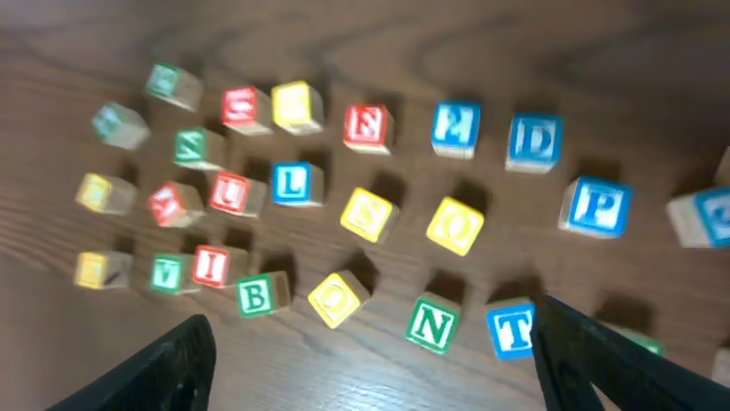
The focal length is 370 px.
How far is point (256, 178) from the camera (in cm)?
33.0
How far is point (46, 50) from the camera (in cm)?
43.2
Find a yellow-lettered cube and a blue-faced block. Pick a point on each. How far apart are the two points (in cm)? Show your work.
Yellow-lettered cube: at (457, 222), depth ≈ 24.7 cm
Blue-faced block: at (454, 131), depth ≈ 25.4 cm
Gap across the image ≈ 6.1 cm
Depth gap = 25.4 - 24.7 = 0.7 cm
Distance = √(gap across the image² + depth gap²) = √(6.1² + 0.7²) = 6.1 cm
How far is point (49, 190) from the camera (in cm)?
40.5
